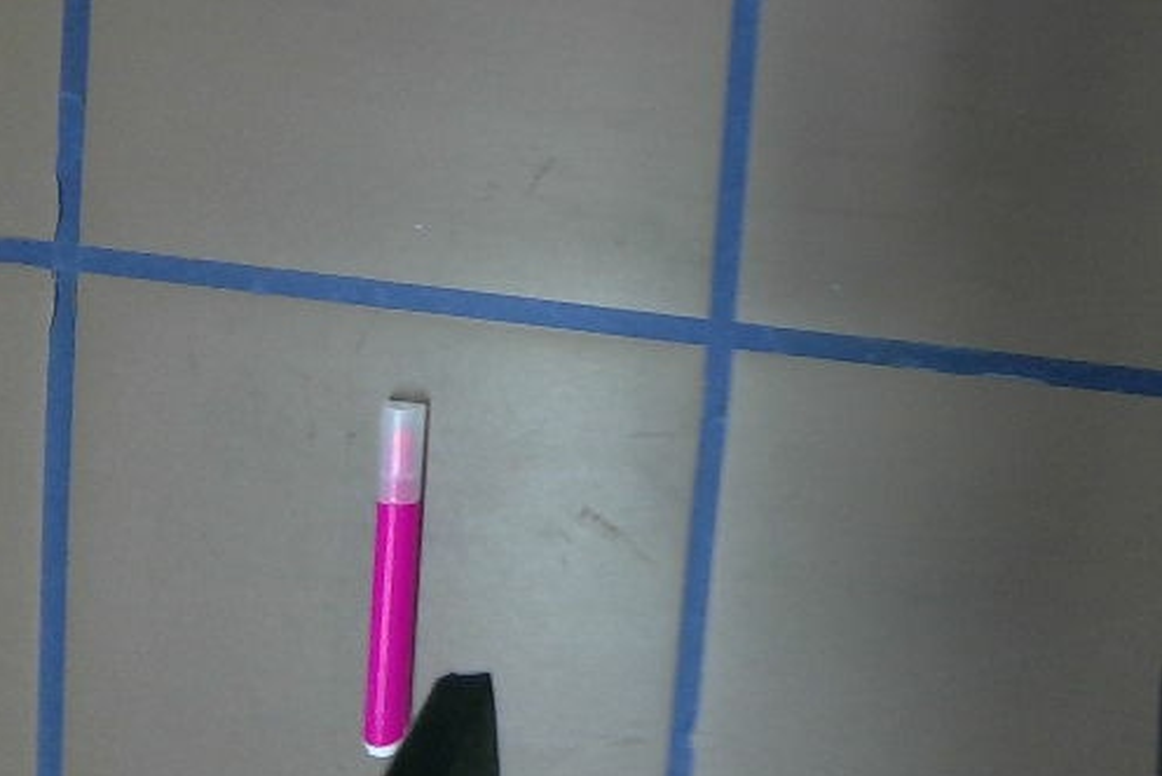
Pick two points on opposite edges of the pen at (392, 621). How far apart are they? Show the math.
Actual span ≈ 13.5 cm
Edges: (385, 756), (406, 400)
Span in pixels = √((406 - 385)² + (756 - 400)²) = 357 px
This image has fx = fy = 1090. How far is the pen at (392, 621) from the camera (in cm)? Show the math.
Distance = focal length × actual span / span in pixels = 1090 × 13.5 / 357 = 41.2 cm
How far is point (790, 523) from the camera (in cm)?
40.7
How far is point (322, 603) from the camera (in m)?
0.41
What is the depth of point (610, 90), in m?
0.39
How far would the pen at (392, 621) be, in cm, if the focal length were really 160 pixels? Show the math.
Distance = focal length × actual span / span in pixels = 160 × 13.5 / 357 = 6.1 cm
